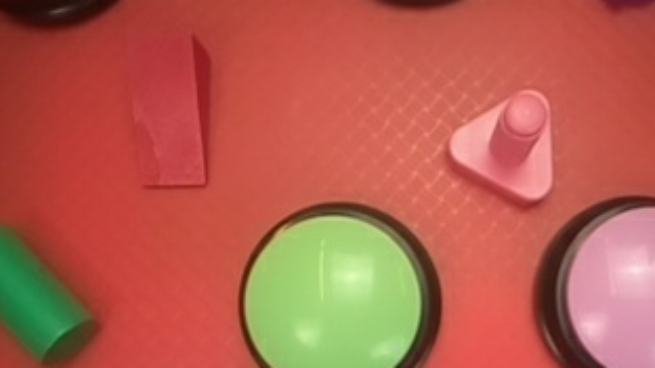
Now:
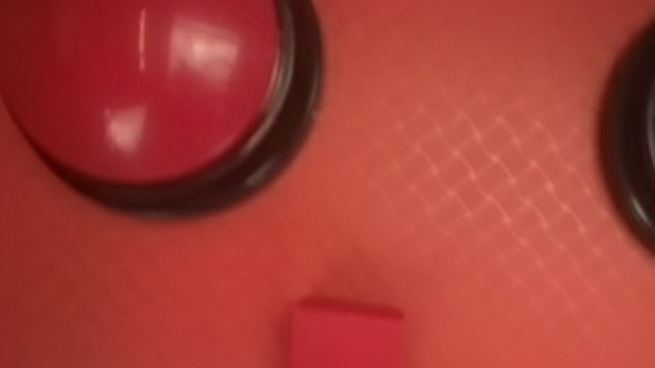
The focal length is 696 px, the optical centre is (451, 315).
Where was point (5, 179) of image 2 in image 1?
out of view
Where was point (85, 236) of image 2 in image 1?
[13, 47]
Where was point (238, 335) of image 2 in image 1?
[107, 91]
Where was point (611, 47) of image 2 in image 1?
out of view
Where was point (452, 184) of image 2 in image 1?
out of view
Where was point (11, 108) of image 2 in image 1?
out of view
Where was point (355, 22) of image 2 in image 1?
out of view
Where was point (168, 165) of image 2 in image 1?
out of view
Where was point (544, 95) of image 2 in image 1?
out of view
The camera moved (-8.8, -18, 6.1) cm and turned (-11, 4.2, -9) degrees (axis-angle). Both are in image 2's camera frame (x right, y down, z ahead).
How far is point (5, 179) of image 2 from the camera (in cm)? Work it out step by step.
In image 1: out of view, so can't triangulate
Estimated depth ≈ 18.5 cm
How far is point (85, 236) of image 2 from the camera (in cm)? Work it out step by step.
In image 1: (13, 47)
Lens distortion: too large to triangulate
Estimated depth ≈ 18.9 cm
